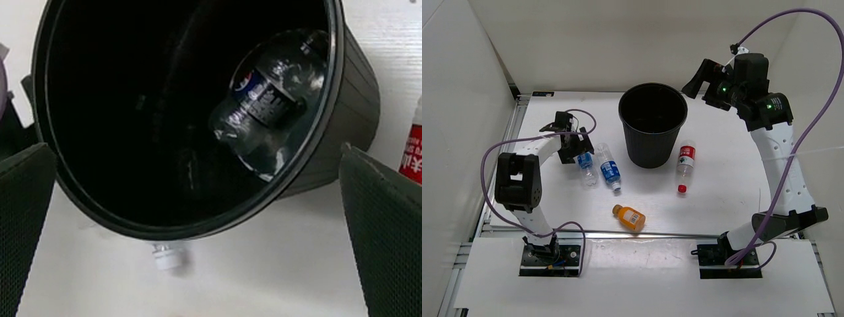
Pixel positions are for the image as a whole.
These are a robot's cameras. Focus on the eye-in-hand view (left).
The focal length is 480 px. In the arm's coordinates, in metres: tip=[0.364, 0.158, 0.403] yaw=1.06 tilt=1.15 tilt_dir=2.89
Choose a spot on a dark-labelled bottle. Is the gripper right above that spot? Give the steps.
Dark-labelled bottle: at (272, 101)
Spot straight below the gripper: (400, 184)
Error right in the picture ≈ -0.114 m
Error up in the picture ≈ 0.085 m
Picture right, in the arm's axes = (cos(yaw), sin(yaw)) = (cos(1.06), sin(1.06)) = (0.489, 0.872)
Picture up, in the arm's axes = (-sin(yaw), cos(yaw)) = (-0.872, 0.489)
Move = error right * picture right + error up * picture up = -0.114 * (0.489, 0.872) + 0.085 * (-0.872, 0.489) = (-0.130, -0.058) m
New position = tip + move = (0.364, 0.158) + (-0.130, -0.058) = (0.234, 0.100) m
Length of the move = sqrt((-0.130)^2 + (-0.058)^2) = 0.142 m
Lined up (within 0.02 m)? 0.142 >= 0.02, so no
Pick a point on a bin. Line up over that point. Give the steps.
Bin: at (143, 70)
Spot straight below the gripper: (400, 184)
Error right in the picture ≈ -0.197 m
Error up in the picture ≈ 0.103 m
Picture right, in the arm's axes = (cos(yaw), sin(yaw)) = (cos(1.06), sin(1.06)) = (0.489, 0.872)
Picture up, in the arm's axes = (-sin(yaw), cos(yaw)) = (-0.872, 0.489)
Move = error right * picture right + error up * picture up = -0.197 * (0.489, 0.872) + 0.103 * (-0.872, 0.489) = (-0.186, -0.121) m
New position = tip + move = (0.364, 0.158) + (-0.186, -0.121) = (0.178, 0.037) m
Length of the move = sqrt((-0.186)^2 + (-0.121)^2) = 0.222 m
Lined up before the move (within 0.02 m)? 0.222 >= 0.02, so no
